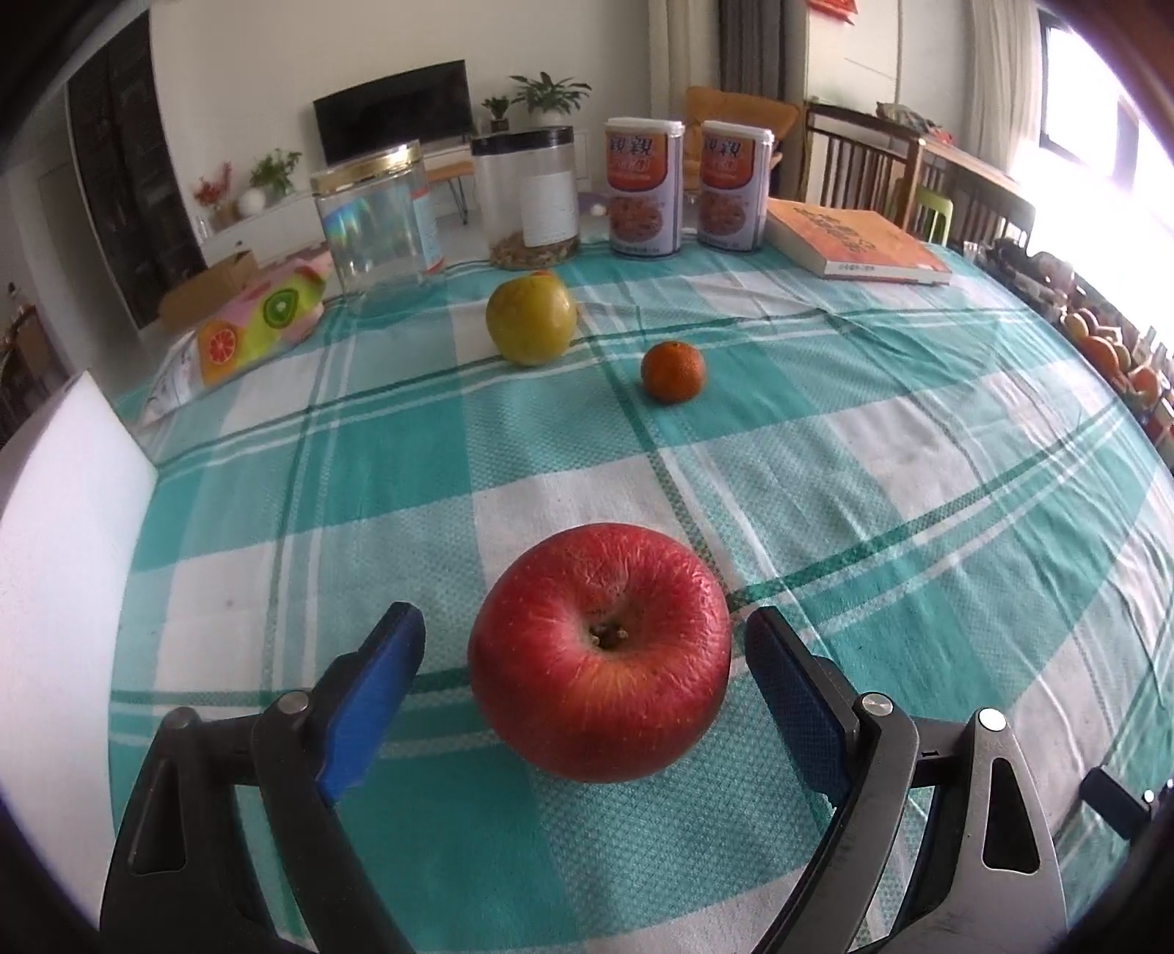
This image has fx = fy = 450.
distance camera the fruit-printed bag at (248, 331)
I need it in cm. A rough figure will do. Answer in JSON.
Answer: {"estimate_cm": 27}
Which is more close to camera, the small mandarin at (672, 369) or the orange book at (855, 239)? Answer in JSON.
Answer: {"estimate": "small mandarin"}
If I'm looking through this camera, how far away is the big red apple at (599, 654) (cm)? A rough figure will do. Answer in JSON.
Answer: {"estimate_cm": 9}
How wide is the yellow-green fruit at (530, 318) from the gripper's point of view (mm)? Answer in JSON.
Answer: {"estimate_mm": 48}
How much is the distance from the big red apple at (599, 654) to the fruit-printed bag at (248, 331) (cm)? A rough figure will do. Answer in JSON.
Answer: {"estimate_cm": 35}
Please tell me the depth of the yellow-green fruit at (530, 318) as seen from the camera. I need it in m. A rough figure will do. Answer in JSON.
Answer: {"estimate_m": 0.22}
